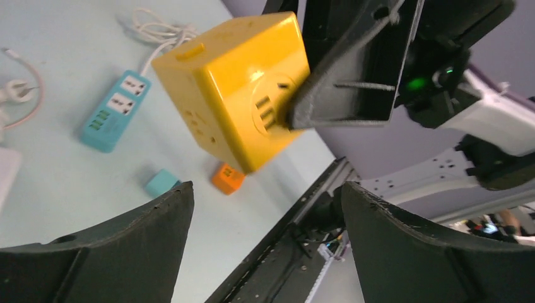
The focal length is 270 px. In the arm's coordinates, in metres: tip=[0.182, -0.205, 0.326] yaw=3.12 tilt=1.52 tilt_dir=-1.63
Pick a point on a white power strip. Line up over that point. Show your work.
White power strip: at (10, 156)
Going straight down, the gripper lands at: (117, 282)
Error right in the image ≈ -0.165 m
Error up in the image ≈ 0.114 m
Image right, in the arm's axes = (cos(yaw), sin(yaw)) = (cos(3.12), sin(3.12)) = (-1.000, 0.022)
Image up, in the arm's axes = (-sin(yaw), cos(yaw)) = (-0.022, -1.000)
Move = error right × image right + error up × image up = -0.165 × (-1.000, 0.022) + 0.114 × (-0.022, -1.000) = (0.162, -0.118) m
Goal = tip + move = (0.182, -0.205) + (0.162, -0.118) = (0.344, -0.323) m
Distance to move = √(0.162² + (-0.118)²) = 0.200 m
Lined up before moving (within 0.02 m)? 0.200 ≥ 0.02, so no
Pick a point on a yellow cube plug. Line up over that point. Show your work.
Yellow cube plug: at (233, 74)
Going straight down, the gripper lands at: (117, 282)
Error right in the image ≈ -0.048 m, ignoring height (the point only appears right of the landing spot because of the viewpoint)
Error up in the image ≈ 0.017 m
Image right, in the arm's axes = (cos(yaw), sin(yaw)) = (cos(3.12), sin(3.12)) = (-1.000, 0.022)
Image up, in the arm's axes = (-sin(yaw), cos(yaw)) = (-0.022, -1.000)
Move = error right × image right + error up × image up = -0.048 × (-1.000, 0.022) + 0.017 × (-0.022, -1.000) = (0.048, -0.018) m
Goal = tip + move = (0.182, -0.205) + (0.048, -0.018) = (0.230, -0.223) m
Distance to move = √(0.048² + (-0.018)²) = 0.051 m
Lined up before moving (within 0.02 m)? 0.051 ≥ 0.02, so no
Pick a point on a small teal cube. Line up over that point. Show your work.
Small teal cube: at (164, 181)
Going straight down, the gripper lands at: (117, 282)
Error right in the image ≈ 0.019 m
Error up in the image ≈ 0.147 m
Image right, in the arm's axes = (cos(yaw), sin(yaw)) = (cos(3.12), sin(3.12)) = (-1.000, 0.022)
Image up, in the arm's axes = (-sin(yaw), cos(yaw)) = (-0.022, -1.000)
Move = error right × image right + error up × image up = 0.019 × (-1.000, 0.022) + 0.147 × (-0.022, -1.000) = (-0.022, -0.147) m
Goal = tip + move = (0.182, -0.205) + (-0.022, -0.147) = (0.160, -0.352) m
Distance to move = √((-0.022)² + (-0.147)²) = 0.149 m
Lined up before moving (within 0.02 m)? 0.149 ≥ 0.02, so no
